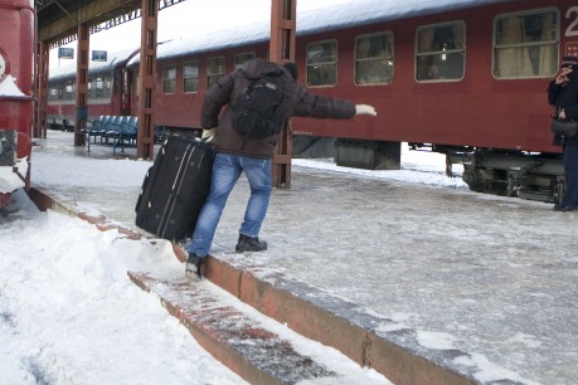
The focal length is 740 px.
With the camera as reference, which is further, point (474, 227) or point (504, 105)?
point (504, 105)

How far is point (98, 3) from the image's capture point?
62.8 feet

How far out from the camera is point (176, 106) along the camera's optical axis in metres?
19.7

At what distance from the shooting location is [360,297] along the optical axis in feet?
13.1

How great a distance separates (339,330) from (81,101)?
718 inches

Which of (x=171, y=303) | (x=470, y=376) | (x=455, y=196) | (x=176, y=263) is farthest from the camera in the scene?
(x=455, y=196)

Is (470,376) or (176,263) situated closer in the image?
(470,376)

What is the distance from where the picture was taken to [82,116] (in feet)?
67.7

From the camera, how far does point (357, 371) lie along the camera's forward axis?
3.36 meters

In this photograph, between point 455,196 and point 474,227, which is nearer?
point 474,227

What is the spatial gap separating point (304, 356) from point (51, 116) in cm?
3244

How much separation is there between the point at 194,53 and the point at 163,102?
8.23 feet

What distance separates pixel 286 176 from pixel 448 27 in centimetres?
351

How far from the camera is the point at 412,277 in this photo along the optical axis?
4.59 meters

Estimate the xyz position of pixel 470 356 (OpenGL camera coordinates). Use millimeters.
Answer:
(714, -651, -3094)

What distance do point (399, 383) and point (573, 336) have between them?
0.86 metres

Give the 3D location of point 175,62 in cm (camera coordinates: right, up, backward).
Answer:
(-308, 355, -1993)

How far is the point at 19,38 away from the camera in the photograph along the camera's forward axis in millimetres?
6513

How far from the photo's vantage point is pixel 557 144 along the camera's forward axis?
28.4 ft

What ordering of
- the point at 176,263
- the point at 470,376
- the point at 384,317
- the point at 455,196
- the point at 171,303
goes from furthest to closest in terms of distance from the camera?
the point at 455,196 → the point at 176,263 → the point at 171,303 → the point at 384,317 → the point at 470,376

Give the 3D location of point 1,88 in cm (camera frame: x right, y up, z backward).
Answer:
(-248, 90, -621)

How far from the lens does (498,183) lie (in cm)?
1125

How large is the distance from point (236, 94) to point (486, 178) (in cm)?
705
